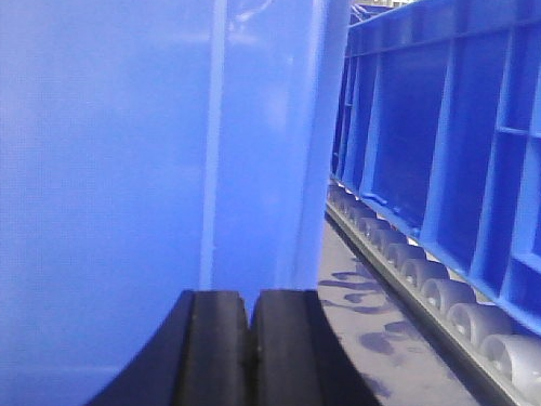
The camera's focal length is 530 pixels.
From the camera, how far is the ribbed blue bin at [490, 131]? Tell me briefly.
It's about 29.0 cm away.
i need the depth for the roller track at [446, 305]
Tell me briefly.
31.9 cm.
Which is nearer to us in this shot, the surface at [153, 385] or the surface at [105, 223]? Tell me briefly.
The surface at [153, 385], by the look of it.
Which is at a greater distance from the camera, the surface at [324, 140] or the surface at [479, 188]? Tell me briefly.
I think the surface at [479, 188].
